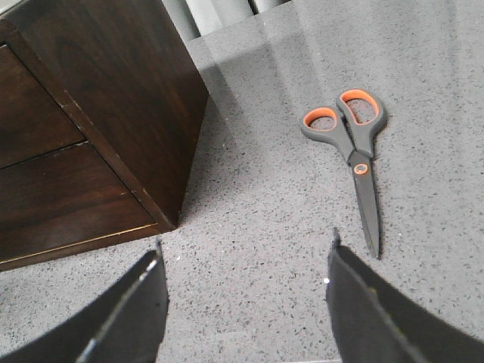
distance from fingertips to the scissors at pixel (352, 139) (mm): 247
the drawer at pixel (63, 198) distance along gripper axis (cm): 20.0
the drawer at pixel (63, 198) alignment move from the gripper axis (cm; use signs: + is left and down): (15.6, 6.3)
